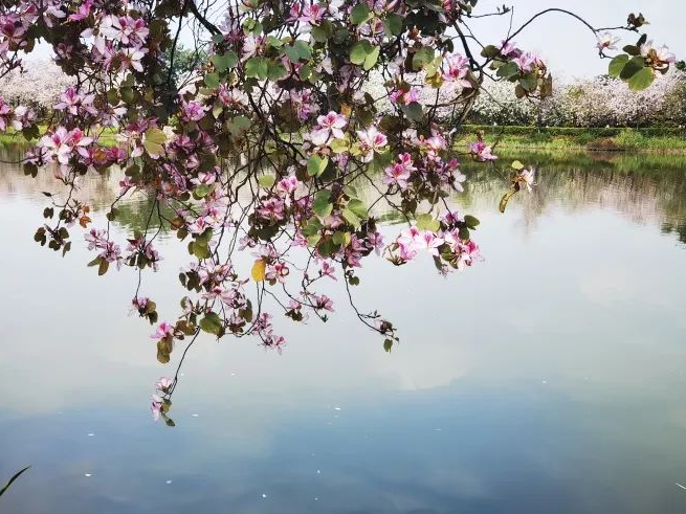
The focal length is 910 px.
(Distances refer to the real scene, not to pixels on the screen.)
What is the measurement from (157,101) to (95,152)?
236mm

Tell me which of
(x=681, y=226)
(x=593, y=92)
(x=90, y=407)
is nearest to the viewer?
(x=90, y=407)

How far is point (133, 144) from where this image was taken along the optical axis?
2.14 metres

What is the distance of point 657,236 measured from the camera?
12619 millimetres

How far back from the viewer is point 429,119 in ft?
7.26

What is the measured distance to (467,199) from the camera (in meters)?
16.7

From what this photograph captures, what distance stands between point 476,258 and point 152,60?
93 centimetres

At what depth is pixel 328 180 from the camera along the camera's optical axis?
2.03 m

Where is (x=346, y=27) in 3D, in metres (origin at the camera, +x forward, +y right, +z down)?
(1.95, 0.01, -0.49)

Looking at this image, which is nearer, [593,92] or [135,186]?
[135,186]

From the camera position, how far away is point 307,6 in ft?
6.32

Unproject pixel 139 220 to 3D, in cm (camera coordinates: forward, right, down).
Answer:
(1211, -275, -50)

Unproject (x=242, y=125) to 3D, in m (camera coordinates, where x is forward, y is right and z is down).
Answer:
(2.08, -0.23, -0.30)

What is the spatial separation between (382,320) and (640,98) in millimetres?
42517

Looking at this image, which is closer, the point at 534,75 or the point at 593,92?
the point at 534,75

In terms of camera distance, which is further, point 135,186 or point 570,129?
point 570,129

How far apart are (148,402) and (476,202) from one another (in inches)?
474

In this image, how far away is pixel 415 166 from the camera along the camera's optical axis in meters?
2.22

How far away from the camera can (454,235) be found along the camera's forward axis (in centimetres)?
213

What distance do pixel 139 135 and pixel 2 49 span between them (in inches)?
14.4

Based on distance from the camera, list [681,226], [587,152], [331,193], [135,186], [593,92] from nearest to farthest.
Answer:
[331,193] < [135,186] < [681,226] < [587,152] < [593,92]

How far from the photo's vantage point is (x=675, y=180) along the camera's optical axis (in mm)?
21452

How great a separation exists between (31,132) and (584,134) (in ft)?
119
